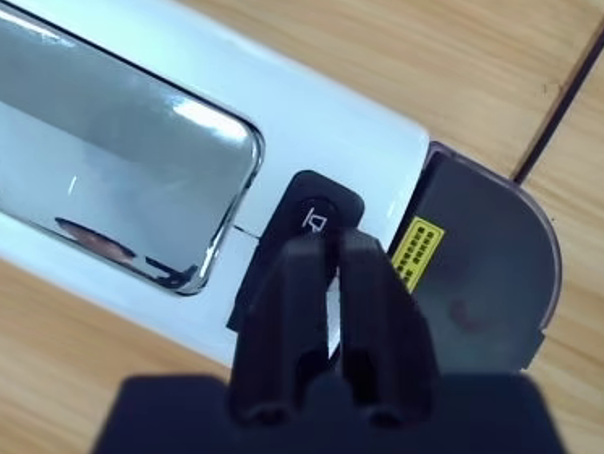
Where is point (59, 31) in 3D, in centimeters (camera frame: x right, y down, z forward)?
(-6.3, -5.1, 13.2)

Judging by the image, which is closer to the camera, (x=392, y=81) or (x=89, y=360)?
(x=392, y=81)

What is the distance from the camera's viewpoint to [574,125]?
0.33m

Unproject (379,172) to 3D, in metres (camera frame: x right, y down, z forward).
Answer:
(0.021, -0.014, 0.129)

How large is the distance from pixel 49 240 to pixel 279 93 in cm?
7.6

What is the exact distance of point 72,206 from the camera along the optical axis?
0.13 m

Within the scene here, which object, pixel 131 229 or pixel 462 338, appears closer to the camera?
pixel 131 229

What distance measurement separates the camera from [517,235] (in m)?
0.17

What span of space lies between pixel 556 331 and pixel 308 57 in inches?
10.35

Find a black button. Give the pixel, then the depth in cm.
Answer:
(318, 213), 12.4 cm

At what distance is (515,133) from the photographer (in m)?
0.33

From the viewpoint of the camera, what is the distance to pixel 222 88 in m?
0.13

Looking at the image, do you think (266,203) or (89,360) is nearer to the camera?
(266,203)

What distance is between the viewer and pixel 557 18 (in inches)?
12.77

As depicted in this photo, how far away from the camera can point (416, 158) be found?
136mm

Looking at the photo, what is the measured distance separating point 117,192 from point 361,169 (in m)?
0.06

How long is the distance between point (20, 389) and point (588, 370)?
42.7 centimetres

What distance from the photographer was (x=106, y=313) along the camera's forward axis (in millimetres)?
362
